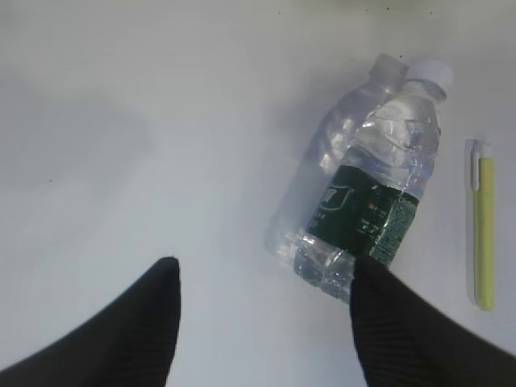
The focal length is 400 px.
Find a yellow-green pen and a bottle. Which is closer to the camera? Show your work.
Yellow-green pen: at (482, 163), depth ≈ 31.0 cm
Bottle: at (364, 214), depth ≈ 25.3 cm
Compare the depths: 25.3 < 31.0
Answer: bottle
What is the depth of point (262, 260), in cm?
30.5
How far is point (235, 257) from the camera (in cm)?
30.4
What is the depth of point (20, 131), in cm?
29.9
